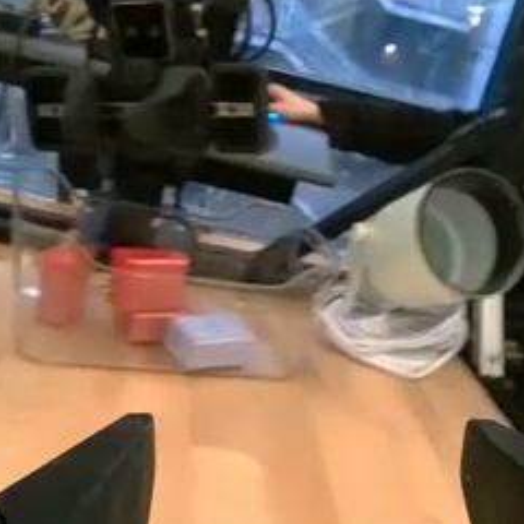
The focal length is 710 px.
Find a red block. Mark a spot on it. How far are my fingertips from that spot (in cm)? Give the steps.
Where the fingertips would meet: pixel (305, 447), depth ≈ 11.0 cm
Red block: pixel (149, 269), depth ≈ 55.7 cm
Forward = object depth - fingertip depth = 55.7 - 11.0 = 44.7 cm
Right of the fingertips ≈ -8.1 cm
Down from the fingertips ≈ -6.2 cm
Distance = sqrt(forward^2 + right^2 + down^2) = sqrt(44.7^2 + (-8.1)^2 + (-6.2)^2) = 45.8 cm
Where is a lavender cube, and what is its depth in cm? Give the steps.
Pixel: (212, 341)
Opposite edges: (164, 344), (254, 339)
Apparent size = sqrt((254 - 164)^2 + (344 - 339)^2) = 90 px
Physical size ≈ 7.3 cm
Distance = focal length * physical size / apparent size = 710 * 7.3 / 90 = 57.6 cm
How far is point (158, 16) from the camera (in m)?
0.512
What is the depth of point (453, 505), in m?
0.479
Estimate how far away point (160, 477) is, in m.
0.432
